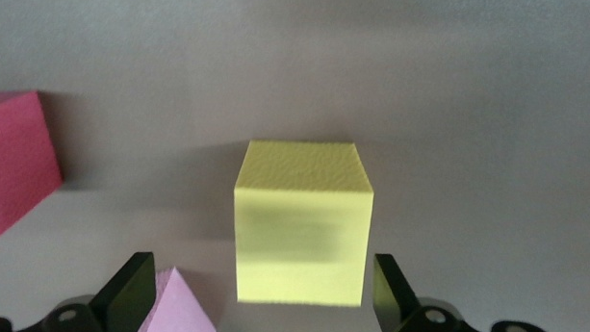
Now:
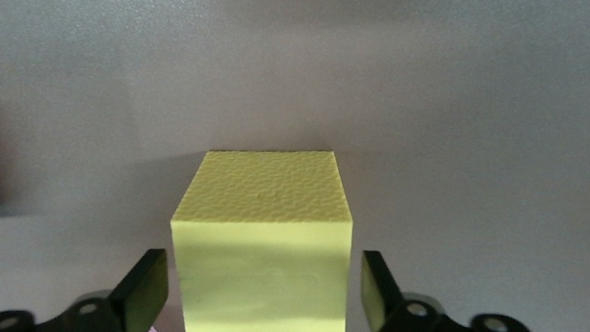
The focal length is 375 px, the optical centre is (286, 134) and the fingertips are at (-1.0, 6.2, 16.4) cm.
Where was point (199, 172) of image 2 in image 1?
[248, 155]
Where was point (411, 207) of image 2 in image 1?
[417, 192]
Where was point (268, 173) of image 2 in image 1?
[303, 157]
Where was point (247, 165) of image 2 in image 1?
[285, 151]
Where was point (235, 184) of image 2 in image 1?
[278, 164]
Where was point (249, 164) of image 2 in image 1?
[287, 150]
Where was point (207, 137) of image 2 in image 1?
[250, 128]
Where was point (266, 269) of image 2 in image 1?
[304, 229]
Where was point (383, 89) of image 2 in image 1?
[395, 89]
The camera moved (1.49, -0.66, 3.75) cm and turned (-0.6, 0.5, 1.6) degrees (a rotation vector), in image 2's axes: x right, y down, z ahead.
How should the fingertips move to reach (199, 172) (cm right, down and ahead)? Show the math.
Same point in image 1: (248, 155)
Lens distortion: small
Without the rotation = (248, 155) rotated by (0.6, -0.5, -1.6) degrees = (245, 152)
Disparity in x = 245 − 199 = 46 px
Pixels from centre = 245 − 286 = -41 px
Depth = (focal length × move right − pixels from centre × move ahead) / disparity = (375 × 1.49 − (-41) × 3.75) / 46 = (558.75 − (-153.75)) / 46 = 712.5 / 46 = 15.5 cm
Right of the camera = (x − centre x) × depth / focal length = (199 − 286) × 15.5 / 375 = -3.6 cm
Down from the camera = (y − centre y) × depth / focal length = (172 − 134) × 15.5 / 375 = 1.6 cm
From the fingertips = (right, down, depth) − fingertips = (-3.6, 1.6, 15.5) − (-1.0, 6.2, 16.4) = (-2.6, -4.6, -0.9) cm
Would the fingertips close on that exact spot? no
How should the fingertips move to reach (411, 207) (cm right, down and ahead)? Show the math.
Same point in image 1: (417, 192)
Lens distortion: small
Without the rotation = (417, 192) rotated by (0.6, -0.5, -1.6) degrees = (415, 184)
Disparity in y = 184 − 207 = -23 px
Pixels from centre = 184 − 134 = 50 px
Depth = (focal length × move down − pixels from centre × move ahead) / disparity = (375 × (-0.66) − 50 × 3.75) / (-23) = (-247.5 − 187.5) / (-23) = -435 / (-23) = 18.9 cm
Right of the camera = (x − centre x) × depth / focal length = (411 − 286) × 18.9 / 375 = 6.3 cm
Down from the camera = (y − centre y) × depth / focal length = (207 − 134) × 18.9 / 375 = 3.7 cm
From the fingertips = (right, down, depth) − fingertips = (6.3, 3.7, 18.9) − (-1.0, 6.2, 16.4) = (7.3, -2.5, 2.5) cm
Would the fingertips close on that exact spot? no
